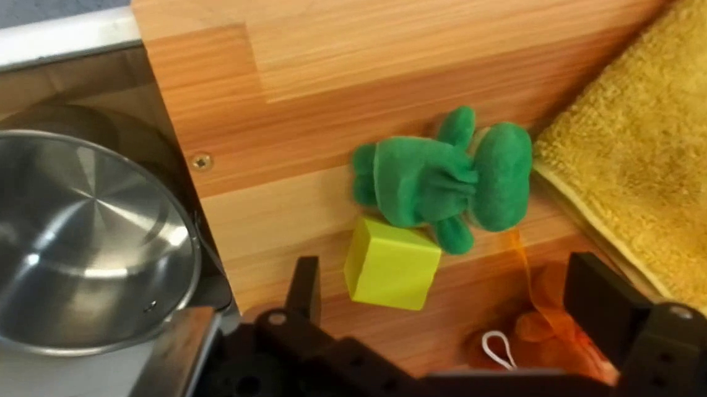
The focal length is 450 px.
| width (the smooth-faced yellow block at [394, 254]) | 3.7cm |
| Euclidean the smooth-faced yellow block at [394, 254]–the green plush toy at [429, 180] | 3.3cm |
| distance camera to the green plush toy at [429, 180] | 17.7cm |
| the smooth-faced yellow block at [394, 254] depth estimate | 18.1cm |
